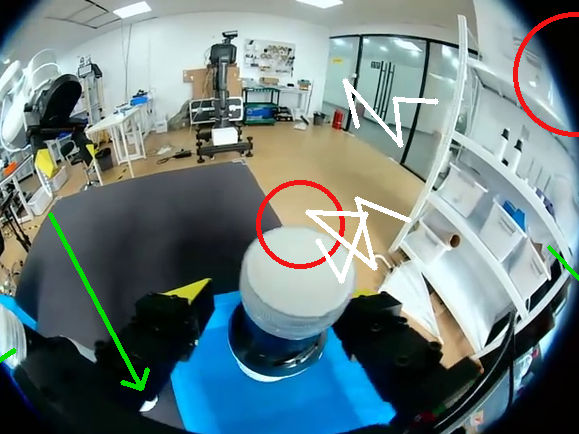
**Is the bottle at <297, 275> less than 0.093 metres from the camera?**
Yep.

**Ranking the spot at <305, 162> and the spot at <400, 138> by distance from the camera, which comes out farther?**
The spot at <400, 138>.

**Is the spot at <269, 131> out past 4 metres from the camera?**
Nope.

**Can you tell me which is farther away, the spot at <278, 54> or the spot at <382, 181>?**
The spot at <278, 54>.

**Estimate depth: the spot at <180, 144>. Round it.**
2.5 metres.

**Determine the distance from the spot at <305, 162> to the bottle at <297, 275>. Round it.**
2.4 metres.

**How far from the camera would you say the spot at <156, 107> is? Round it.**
2.7 metres.

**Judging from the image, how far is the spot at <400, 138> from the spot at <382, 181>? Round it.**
1.2 metres.

